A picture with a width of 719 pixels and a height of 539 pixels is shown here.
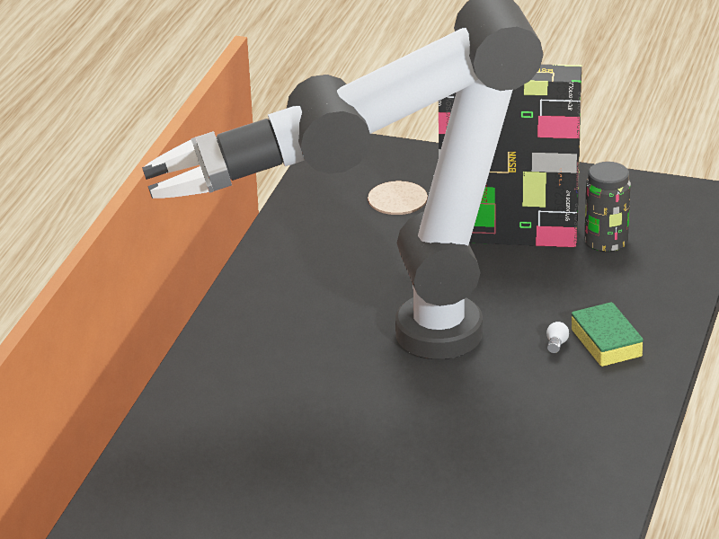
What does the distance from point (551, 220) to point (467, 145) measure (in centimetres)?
38.5

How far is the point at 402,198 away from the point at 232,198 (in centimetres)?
33.6

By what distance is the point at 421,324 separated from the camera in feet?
10.09

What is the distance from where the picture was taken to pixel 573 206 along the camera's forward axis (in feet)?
10.66

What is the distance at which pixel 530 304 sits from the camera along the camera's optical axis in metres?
3.17

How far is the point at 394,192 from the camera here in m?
3.42

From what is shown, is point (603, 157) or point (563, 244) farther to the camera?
point (603, 157)

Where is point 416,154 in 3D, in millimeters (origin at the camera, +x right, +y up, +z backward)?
(89, 179, -3518)

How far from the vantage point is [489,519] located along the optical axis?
9.150 feet

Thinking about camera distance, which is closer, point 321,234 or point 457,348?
point 457,348

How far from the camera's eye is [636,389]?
3000 mm

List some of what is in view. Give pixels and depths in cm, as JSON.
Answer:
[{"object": "coaster", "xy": [397, 198], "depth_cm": 340.7}, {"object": "sponge", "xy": [607, 334], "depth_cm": 305.4}]

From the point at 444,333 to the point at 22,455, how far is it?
587 mm

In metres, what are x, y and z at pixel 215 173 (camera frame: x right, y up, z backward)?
(-0.182, 0.121, -2.849)

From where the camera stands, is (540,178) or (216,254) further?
(216,254)

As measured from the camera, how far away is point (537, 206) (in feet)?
10.68

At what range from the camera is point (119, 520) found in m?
2.81

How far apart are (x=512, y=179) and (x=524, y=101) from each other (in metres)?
0.13
